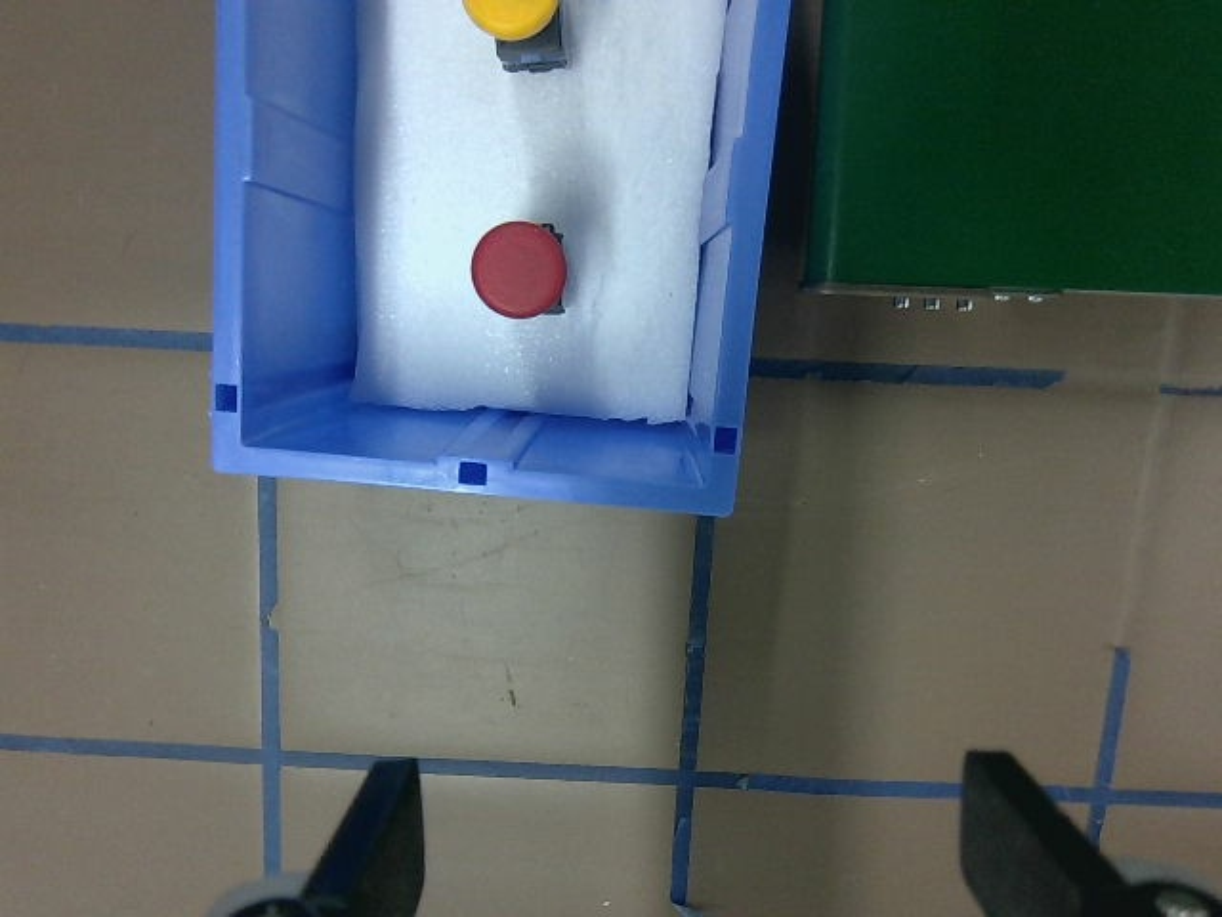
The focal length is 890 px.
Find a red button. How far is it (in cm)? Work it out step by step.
Position in the image: (520, 272)
Edge pixels: (519, 222), (519, 318)
Apparent size = 318 - 222 = 96 px
Real size ≈ 3.7 cm
Distance from the camera = focal length * real size / apparent size = 890 * 3.7 / 96 = 34.3 cm
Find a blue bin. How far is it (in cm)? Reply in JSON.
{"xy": [287, 421], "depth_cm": 37.2}
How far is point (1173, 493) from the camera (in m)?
0.482
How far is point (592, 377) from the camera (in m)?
0.438
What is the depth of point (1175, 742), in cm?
50.9
